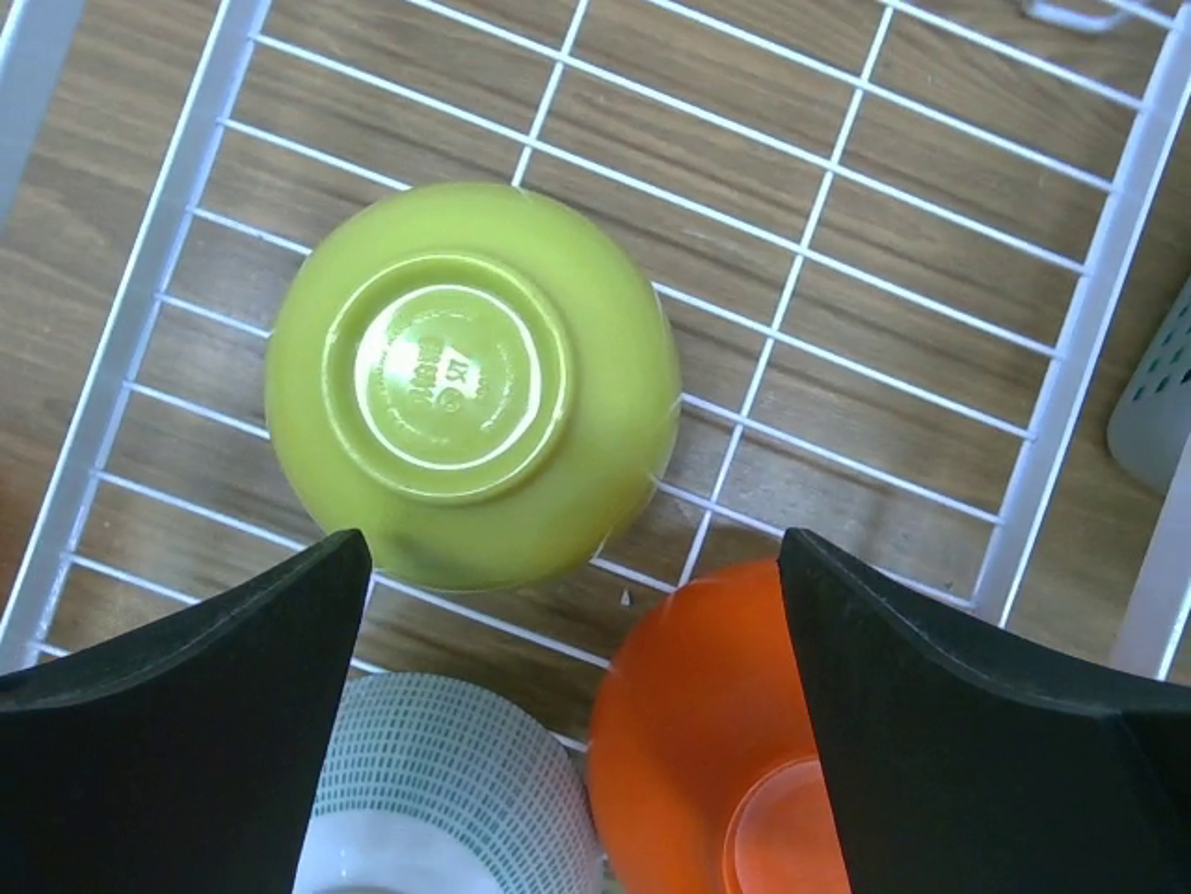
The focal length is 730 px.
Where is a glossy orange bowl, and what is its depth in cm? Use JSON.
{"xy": [704, 777], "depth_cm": 15.9}
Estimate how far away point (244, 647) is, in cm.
9.8
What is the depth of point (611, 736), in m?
0.188
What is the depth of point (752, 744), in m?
0.155
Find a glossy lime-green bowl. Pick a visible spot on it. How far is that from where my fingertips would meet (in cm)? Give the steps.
Where the fingertips would meet: at (570, 547), depth ≈ 14.9 cm
Glossy lime-green bowl: at (473, 364), depth ≈ 15.1 cm
Forward = object depth - fingertip depth = 15.1 - 14.9 = 0.2 cm
Right of the fingertips ≈ -2.0 cm
Down from the fingertips ≈ -3.8 cm
Straight-line distance = √(forward² + right² + down²) = √(0.2² + (-2.0)² + (-3.8)²) = 4.3 cm
